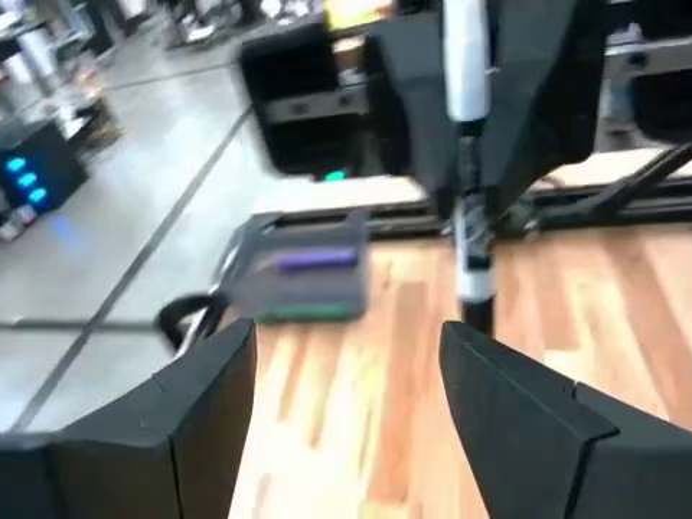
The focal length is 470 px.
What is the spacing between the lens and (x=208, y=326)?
2.062 ft

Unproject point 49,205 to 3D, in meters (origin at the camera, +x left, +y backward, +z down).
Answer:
(2.117, -3.183, -0.387)

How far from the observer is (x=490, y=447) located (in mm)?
85

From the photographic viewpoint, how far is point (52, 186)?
3.161 metres

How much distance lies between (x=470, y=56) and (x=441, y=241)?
0.575 metres

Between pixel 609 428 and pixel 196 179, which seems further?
pixel 196 179

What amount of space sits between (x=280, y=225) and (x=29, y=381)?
5.918 ft

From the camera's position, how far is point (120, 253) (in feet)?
8.401

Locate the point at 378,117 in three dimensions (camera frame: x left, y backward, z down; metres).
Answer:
(-0.012, -0.176, -0.053)

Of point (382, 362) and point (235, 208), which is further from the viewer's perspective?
point (235, 208)

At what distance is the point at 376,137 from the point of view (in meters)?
0.184

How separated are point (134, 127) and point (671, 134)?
180.59 inches

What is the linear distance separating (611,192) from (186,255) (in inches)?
83.47

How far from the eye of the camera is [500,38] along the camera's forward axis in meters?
0.147

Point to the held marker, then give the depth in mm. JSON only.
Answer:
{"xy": [467, 87], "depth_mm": 127}

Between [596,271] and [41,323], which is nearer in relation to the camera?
[596,271]

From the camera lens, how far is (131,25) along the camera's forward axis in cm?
553.2

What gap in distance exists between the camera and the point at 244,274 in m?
0.662
